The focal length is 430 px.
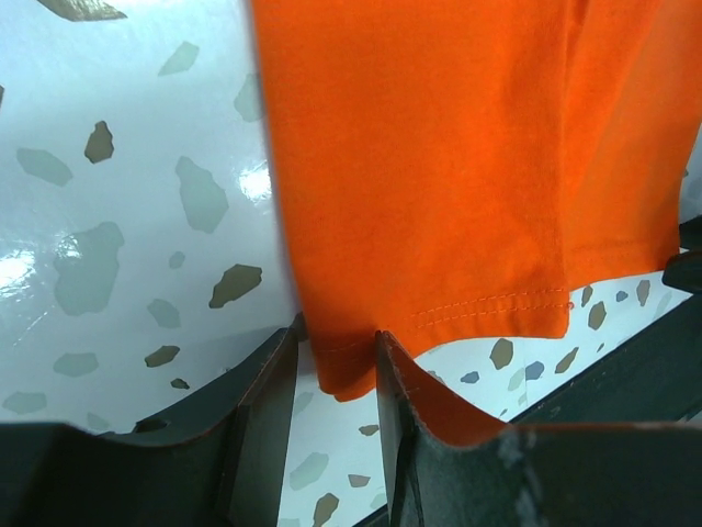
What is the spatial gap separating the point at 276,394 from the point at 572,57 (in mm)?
159

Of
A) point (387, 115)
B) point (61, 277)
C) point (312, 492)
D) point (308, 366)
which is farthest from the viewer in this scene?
point (312, 492)

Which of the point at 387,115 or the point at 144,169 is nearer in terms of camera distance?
the point at 144,169

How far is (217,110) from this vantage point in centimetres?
11.6

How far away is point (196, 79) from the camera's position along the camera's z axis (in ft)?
0.366

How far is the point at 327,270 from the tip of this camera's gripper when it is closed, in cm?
2.4

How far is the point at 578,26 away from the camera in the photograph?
156mm

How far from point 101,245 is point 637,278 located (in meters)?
0.266

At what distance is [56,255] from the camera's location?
110 mm

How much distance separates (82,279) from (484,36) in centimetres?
14.4

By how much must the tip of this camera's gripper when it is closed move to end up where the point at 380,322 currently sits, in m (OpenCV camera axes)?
(0.016, -0.004, 0.010)

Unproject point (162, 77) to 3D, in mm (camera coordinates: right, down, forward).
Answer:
(-50, -48, 108)

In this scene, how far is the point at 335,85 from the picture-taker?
0.408 ft

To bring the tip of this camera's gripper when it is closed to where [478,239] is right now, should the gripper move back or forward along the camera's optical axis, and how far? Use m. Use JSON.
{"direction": "forward", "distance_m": 0.020}

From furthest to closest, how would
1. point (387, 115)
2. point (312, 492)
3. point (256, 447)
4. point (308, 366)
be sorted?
point (312, 492)
point (308, 366)
point (387, 115)
point (256, 447)

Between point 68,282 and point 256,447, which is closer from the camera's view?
point 256,447

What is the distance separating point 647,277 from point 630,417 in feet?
0.358

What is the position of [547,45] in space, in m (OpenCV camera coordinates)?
(0.067, -0.078, 0.150)

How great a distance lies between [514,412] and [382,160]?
0.552 ft

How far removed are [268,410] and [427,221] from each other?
3.47 inches

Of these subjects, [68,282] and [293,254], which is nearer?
[68,282]

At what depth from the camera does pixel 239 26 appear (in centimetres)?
11.2

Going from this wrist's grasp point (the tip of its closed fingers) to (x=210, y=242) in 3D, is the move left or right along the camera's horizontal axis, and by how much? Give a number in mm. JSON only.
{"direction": "left", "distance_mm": 36}

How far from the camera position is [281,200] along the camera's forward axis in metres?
0.131

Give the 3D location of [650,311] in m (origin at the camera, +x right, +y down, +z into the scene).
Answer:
(0.184, 0.028, 0.266)

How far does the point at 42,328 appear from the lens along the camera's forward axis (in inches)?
4.52

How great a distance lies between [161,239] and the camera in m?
0.121
